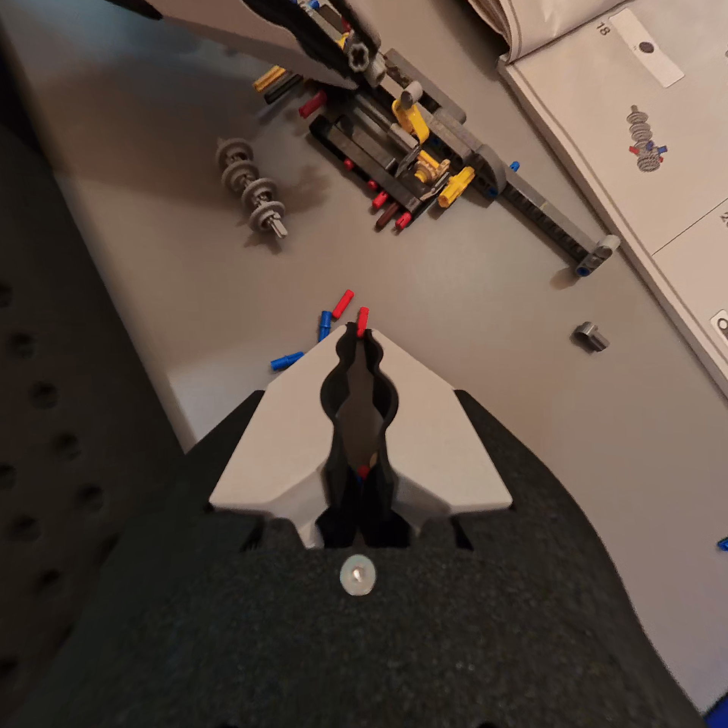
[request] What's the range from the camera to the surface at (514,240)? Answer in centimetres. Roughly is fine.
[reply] 17cm.
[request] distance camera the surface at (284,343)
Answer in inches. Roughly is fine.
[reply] 6in.
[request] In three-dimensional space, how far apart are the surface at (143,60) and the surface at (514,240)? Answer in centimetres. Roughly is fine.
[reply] 21cm.
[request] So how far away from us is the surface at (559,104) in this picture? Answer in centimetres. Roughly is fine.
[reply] 17cm.
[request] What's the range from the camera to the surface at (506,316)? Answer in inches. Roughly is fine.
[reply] 6in.
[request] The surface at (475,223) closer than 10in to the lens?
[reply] Yep.
